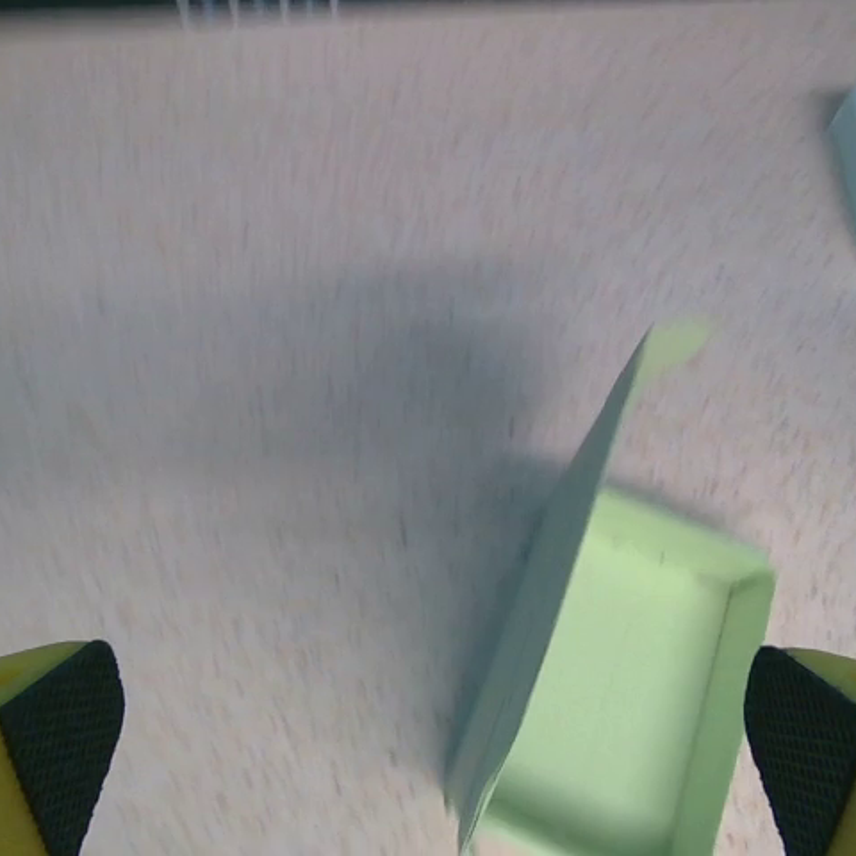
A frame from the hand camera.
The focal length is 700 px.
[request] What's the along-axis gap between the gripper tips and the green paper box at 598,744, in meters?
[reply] 0.155 meters
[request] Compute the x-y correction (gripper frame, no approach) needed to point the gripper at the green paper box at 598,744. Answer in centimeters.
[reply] 7.8 centimeters right / 20.7 centimeters down
